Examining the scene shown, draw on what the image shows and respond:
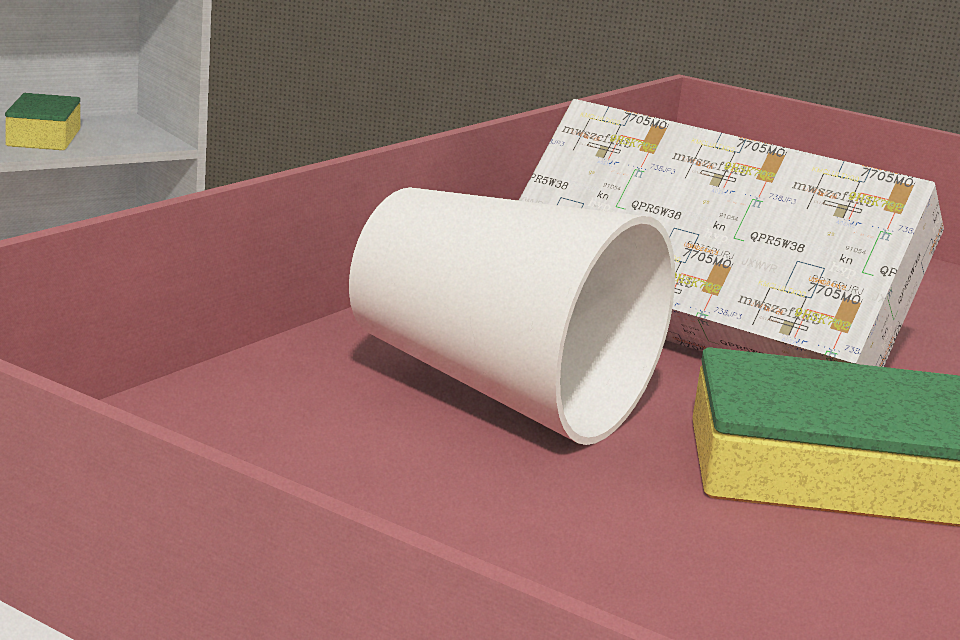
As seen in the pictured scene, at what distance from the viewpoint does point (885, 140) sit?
35.25 inches

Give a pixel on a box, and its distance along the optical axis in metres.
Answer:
[755, 232], 0.691 metres

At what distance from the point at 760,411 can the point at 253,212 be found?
22.6 centimetres

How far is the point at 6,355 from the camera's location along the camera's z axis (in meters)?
0.557

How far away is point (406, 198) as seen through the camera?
2.062ft

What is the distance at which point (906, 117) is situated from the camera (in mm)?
3347

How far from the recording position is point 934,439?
1.845ft

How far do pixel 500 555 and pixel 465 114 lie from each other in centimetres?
305.1

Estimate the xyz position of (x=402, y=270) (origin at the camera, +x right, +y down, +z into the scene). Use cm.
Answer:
(-3.0, -1.9, 60.8)

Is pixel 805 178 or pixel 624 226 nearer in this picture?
pixel 624 226

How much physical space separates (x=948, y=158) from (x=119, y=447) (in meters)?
0.595

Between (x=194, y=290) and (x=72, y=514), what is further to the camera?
(x=194, y=290)

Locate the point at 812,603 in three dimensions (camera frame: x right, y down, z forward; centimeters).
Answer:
(10.8, 9.2, 50.8)

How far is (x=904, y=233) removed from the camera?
0.665 m

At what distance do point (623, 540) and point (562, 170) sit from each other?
0.835 ft

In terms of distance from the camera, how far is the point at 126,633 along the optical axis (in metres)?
0.438

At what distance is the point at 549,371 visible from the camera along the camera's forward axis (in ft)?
1.857

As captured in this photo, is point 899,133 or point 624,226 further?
point 899,133
